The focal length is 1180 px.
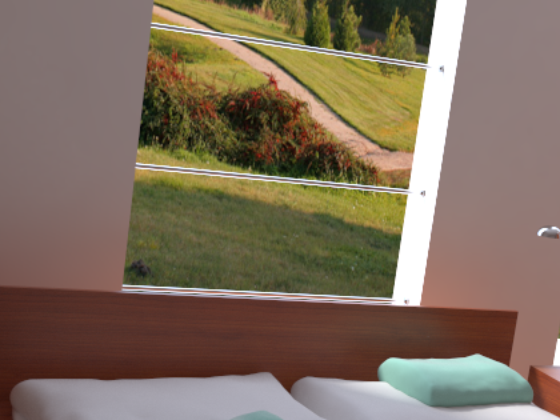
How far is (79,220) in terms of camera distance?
3136mm

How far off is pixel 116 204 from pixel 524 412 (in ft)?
3.89

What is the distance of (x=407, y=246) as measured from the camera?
3.62 m

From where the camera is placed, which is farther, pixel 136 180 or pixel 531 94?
pixel 136 180

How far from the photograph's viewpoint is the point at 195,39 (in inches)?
209

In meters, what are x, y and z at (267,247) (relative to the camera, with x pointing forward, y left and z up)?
(5.56, 0.06, -0.18)

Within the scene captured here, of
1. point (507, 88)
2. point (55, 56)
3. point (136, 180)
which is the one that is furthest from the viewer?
point (136, 180)

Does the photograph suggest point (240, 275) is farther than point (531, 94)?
Yes

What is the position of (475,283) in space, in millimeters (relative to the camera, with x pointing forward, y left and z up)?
(3561, -594, -223)

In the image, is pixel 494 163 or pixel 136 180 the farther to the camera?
pixel 136 180

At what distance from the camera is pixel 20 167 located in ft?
10.1

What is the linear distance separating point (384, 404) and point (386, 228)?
9.41 ft

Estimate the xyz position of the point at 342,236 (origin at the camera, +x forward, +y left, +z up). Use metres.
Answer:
(5.63, -0.30, -0.13)

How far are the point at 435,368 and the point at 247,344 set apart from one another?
0.49 meters

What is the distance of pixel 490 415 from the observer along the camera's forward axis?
2855 millimetres

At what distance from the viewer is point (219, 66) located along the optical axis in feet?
17.6

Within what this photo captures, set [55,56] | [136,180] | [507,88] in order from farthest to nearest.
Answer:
[136,180]
[507,88]
[55,56]

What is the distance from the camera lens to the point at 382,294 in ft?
18.7

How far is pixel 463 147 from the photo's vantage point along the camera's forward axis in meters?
3.47

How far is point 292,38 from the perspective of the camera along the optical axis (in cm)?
542

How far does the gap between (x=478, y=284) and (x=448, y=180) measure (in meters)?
0.34

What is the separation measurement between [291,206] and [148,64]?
3.01ft

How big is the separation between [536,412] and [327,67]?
9.37ft
